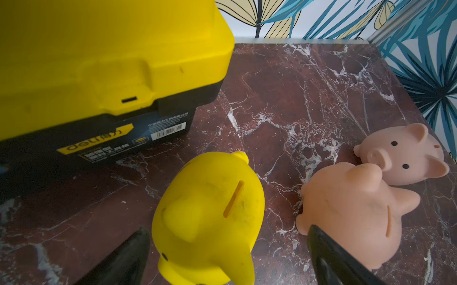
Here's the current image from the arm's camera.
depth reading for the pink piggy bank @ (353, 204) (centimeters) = 19
